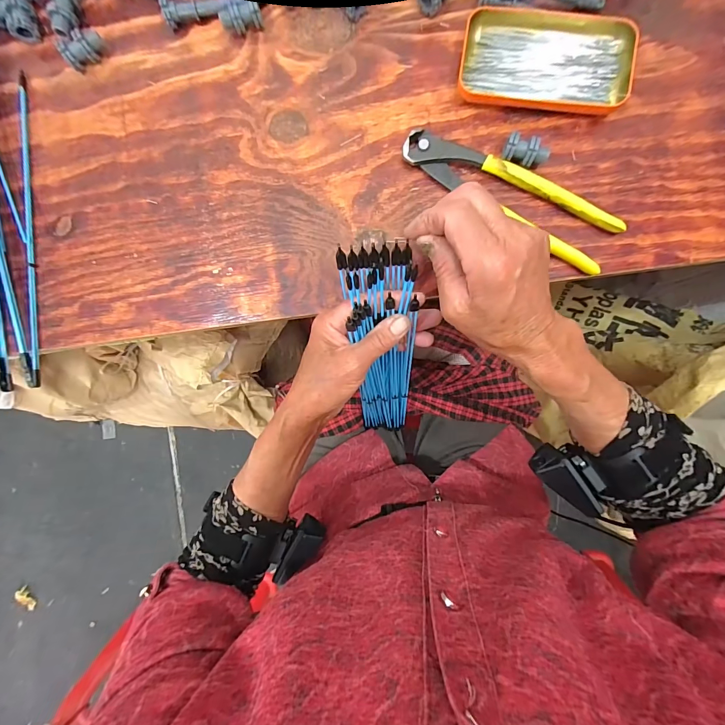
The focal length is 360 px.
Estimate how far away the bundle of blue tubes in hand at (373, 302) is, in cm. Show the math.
Edge pixels: (373, 243), (402, 426)
Physical span ≈ 21.2 cm
Span in the image = √((402 - 373)² + (426 - 243)²) = 185 px
Distance = focal length × physical span / span in the image = 360 × 21.2 / 185 = 41.3 cm
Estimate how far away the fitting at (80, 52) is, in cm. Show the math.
Edge pixels: (63, 59), (100, 36)
Physical span ≈ 4.1 cm
Span in the image = √((100 - 63)² + (59 - 36)²) = 44 px
Distance = focal length × physical span / span in the image = 360 × 4.1 / 44 = 33.5 cm
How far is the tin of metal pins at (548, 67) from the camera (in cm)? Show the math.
Edge pixels: (461, 51), (635, 69)
Physical span ≈ 15.5 cm
Span in the image = √((635 - 461)² + (69 - 51)²) = 175 px
Distance = focal length × physical span / span in the image = 360 × 15.5 / 175 = 31.9 cm
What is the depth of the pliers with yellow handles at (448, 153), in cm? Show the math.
Edge pixels: (402, 152), (598, 265)
Physical span ≈ 20.3 cm
Span in the image = √((598 - 402)² + (265 - 152)²) = 226 px
Distance = focal length × physical span / span in the image = 360 × 20.3 / 226 = 32.3 cm
